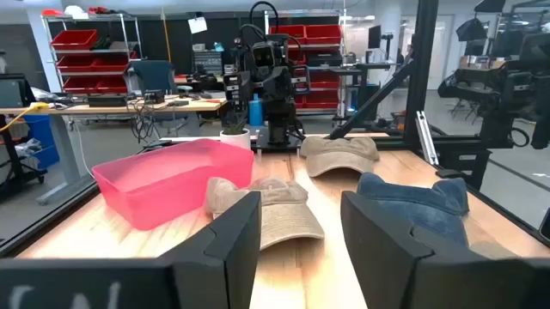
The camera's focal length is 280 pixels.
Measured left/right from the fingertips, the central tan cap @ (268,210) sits 0.9 in to the left.
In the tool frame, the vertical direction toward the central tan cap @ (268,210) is down.
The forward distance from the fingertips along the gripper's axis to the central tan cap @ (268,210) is 9.7 in.
